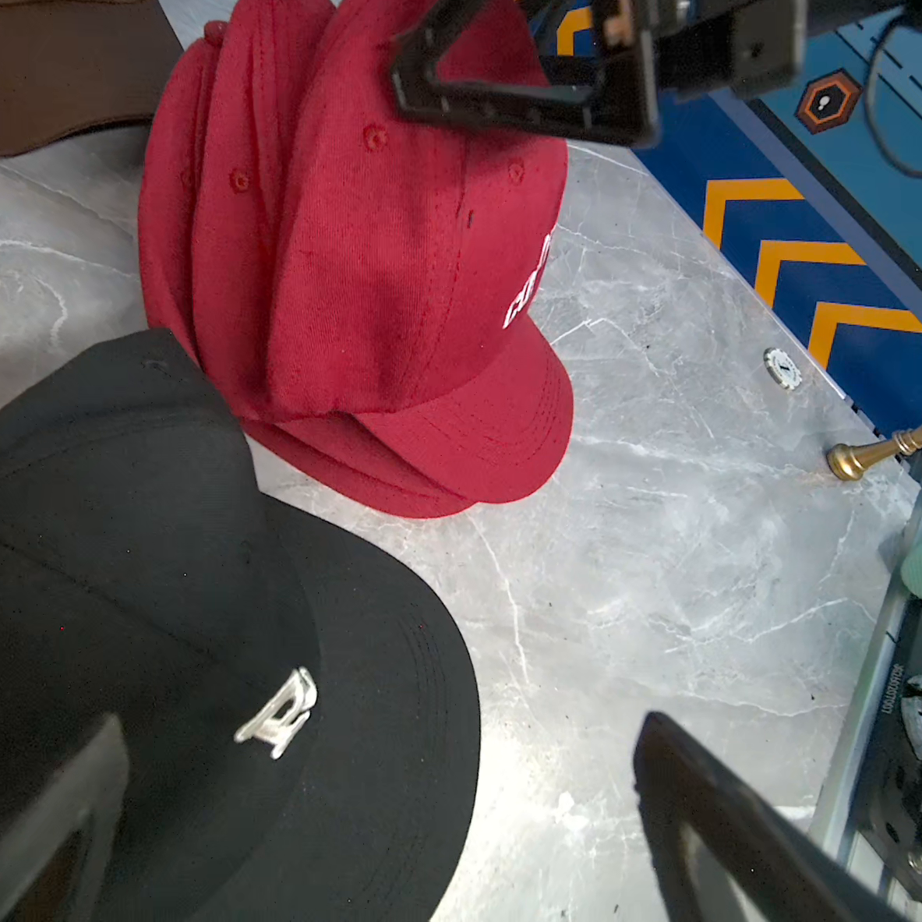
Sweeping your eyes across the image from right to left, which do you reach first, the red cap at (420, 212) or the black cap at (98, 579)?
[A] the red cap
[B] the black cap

[A] the red cap

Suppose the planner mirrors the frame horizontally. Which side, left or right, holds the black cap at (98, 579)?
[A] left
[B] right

[B] right

